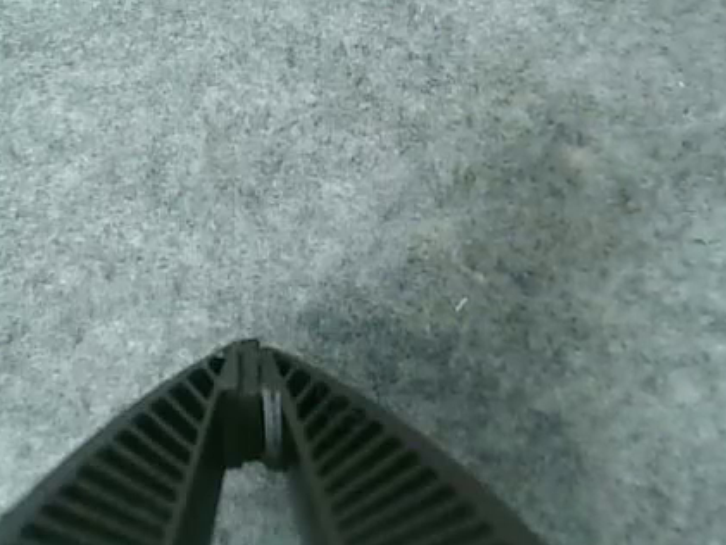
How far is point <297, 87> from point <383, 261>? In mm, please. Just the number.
51
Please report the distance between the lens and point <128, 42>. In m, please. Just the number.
0.198
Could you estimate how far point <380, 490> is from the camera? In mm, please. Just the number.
91
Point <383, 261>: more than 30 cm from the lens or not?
No.
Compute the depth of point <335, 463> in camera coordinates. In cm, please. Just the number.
9.9
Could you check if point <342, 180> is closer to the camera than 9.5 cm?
No.
